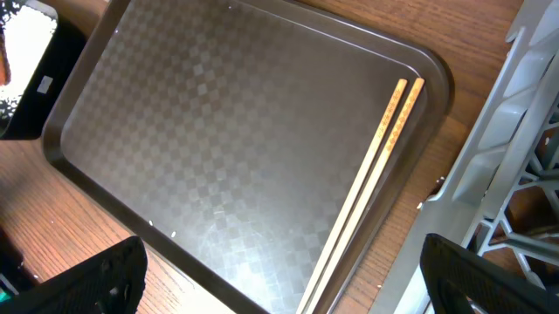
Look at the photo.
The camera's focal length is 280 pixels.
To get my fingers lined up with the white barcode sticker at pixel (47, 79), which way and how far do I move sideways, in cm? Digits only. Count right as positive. -29.6
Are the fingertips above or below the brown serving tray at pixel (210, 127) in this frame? below
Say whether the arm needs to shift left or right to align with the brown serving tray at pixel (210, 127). left
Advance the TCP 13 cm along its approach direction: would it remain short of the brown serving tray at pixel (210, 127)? yes
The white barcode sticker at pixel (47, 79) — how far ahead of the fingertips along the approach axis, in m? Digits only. 0.294
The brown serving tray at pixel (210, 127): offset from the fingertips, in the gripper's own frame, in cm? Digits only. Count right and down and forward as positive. [-7.4, 3.0, 22.5]
